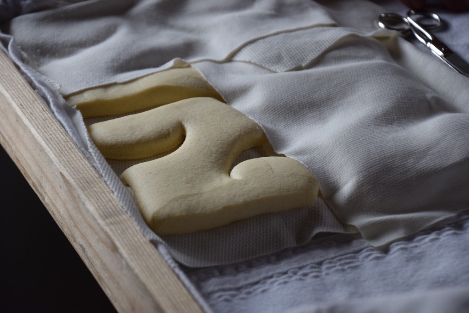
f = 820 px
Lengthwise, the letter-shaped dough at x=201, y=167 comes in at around 16.5 cm.
